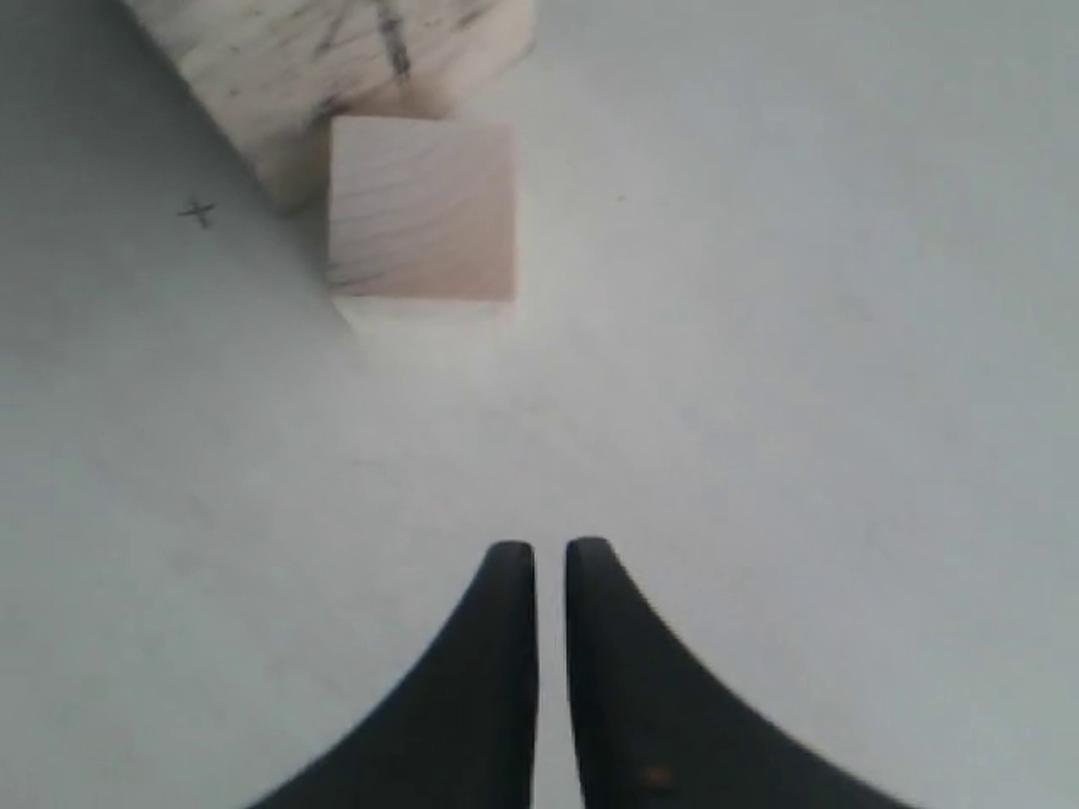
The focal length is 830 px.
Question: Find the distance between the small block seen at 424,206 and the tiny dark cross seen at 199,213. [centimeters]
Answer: Somewhere around 7.1 cm.

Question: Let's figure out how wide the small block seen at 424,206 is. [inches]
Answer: I'd estimate 1.5 in.

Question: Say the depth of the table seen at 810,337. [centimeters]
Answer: Estimated at 21.5 cm.

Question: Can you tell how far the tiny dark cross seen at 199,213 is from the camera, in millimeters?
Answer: That's 208 mm.

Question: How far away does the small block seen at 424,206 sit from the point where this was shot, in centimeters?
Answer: The depth is 17.2 cm.

